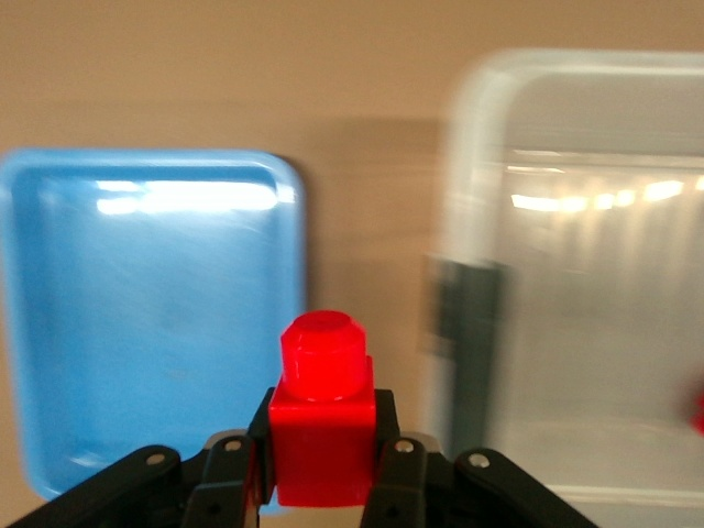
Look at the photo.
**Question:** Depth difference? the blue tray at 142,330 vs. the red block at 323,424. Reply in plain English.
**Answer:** Estimated 279 mm.

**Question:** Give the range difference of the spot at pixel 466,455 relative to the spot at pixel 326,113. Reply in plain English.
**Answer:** I'd say -249 mm.

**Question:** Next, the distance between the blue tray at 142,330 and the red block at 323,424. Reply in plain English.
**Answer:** 339 mm or so.

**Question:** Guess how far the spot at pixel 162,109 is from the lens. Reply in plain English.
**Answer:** Its depth is about 363 mm.

